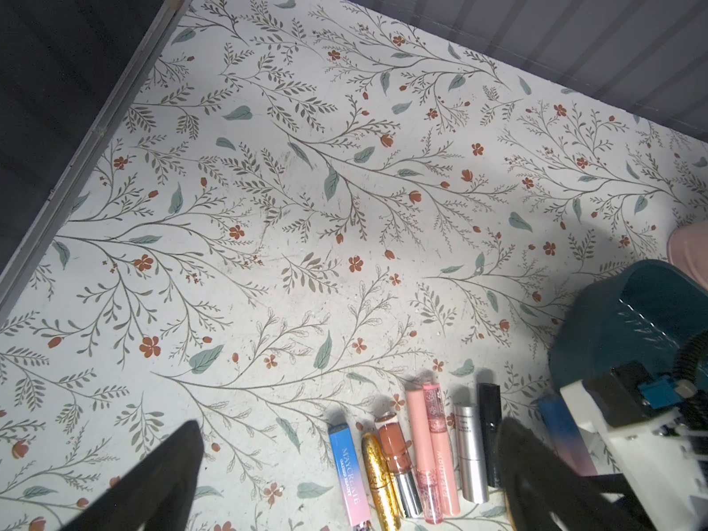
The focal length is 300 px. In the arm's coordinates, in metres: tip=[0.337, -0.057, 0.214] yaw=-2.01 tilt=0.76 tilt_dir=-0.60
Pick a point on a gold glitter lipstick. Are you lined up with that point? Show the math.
Gold glitter lipstick: at (381, 485)
Where the gripper would land if lowered straight down: (315, 383)
Error right in the picture ≈ 0.057 m
Error up in the picture ≈ -0.077 m
Picture right, in the arm's axes = (cos(yaw), sin(yaw)) = (cos(-2.01), sin(-2.01)) = (-0.425, -0.905)
Picture up, in the arm's axes = (-sin(yaw), cos(yaw)) = (0.905, -0.425)
Move = error right × picture right + error up × picture up = 0.057 × (-0.425, -0.905) + (-0.077) × (0.905, -0.425) = (-0.094, -0.019) m
Goal = tip + move = (0.337, -0.057) + (-0.094, -0.019) = (0.243, -0.076) m
Length of the move = √((-0.094)² + (-0.019)²) = 0.096 m
Lined up (within 0.02 m)? 0.096 ≥ 0.02, so no
